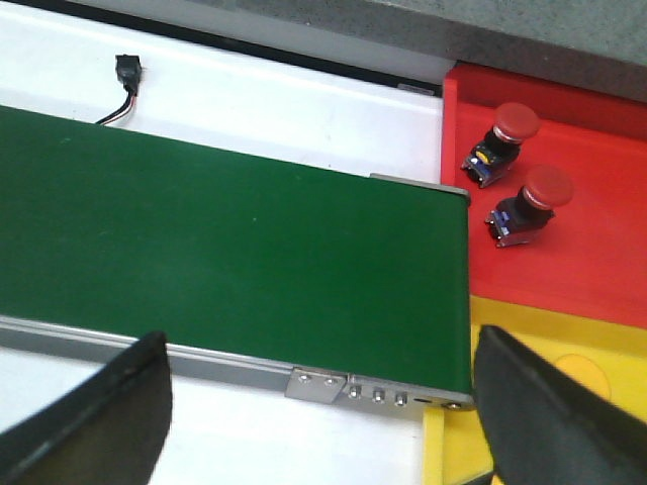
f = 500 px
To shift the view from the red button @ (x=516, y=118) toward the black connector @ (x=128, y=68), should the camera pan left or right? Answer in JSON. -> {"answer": "left"}
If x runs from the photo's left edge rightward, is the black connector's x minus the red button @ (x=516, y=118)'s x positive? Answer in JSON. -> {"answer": "no"}
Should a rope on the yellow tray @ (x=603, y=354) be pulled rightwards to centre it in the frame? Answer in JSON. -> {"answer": "no"}
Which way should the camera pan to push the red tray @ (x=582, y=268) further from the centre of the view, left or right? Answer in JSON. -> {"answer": "left"}
